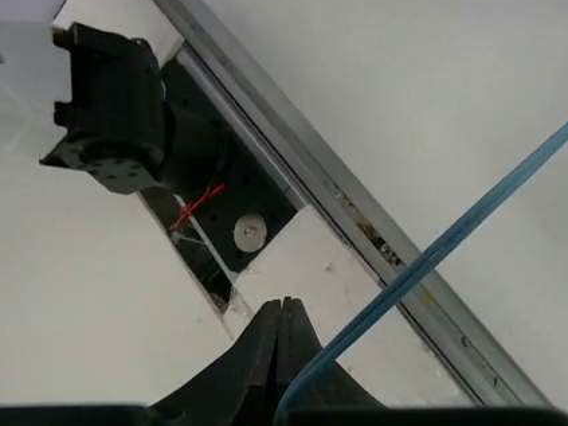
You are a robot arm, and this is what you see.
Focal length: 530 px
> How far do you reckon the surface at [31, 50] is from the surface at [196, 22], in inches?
Approximately 8.2 inches.
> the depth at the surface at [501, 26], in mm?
The camera is 324 millimetres from the surface at [501, 26].
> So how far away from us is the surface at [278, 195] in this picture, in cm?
39.3 centimetres from the camera.
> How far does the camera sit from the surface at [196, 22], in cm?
Roughly 47.4 centimetres from the viewpoint.
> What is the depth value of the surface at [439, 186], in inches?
Somewhere near 13.0 inches.
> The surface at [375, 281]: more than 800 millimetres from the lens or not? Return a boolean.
false
